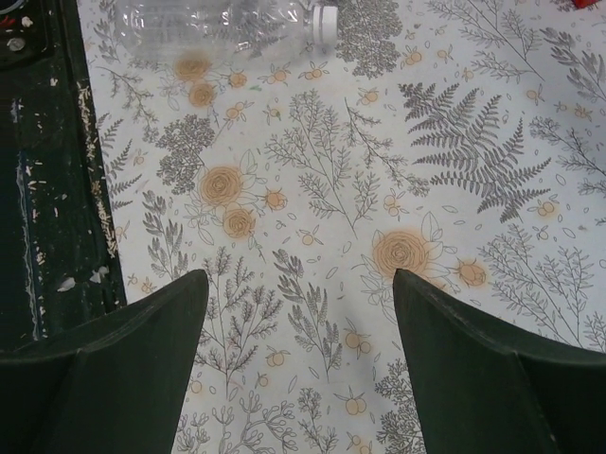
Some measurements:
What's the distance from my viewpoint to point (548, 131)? 313 mm.
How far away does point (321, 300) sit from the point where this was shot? 300 mm.
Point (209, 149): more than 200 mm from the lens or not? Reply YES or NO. YES.
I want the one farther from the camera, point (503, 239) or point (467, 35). Point (467, 35).
